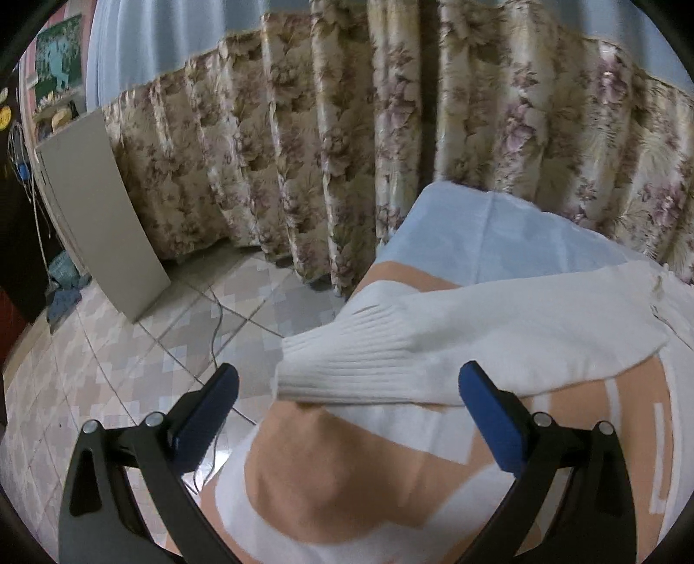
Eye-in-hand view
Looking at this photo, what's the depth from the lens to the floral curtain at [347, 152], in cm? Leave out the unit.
62
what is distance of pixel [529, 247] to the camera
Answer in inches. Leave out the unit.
10
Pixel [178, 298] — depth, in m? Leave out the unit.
1.05
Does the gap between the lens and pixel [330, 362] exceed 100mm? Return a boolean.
True
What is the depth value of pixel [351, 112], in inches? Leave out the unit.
22
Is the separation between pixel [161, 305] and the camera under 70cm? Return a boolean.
False
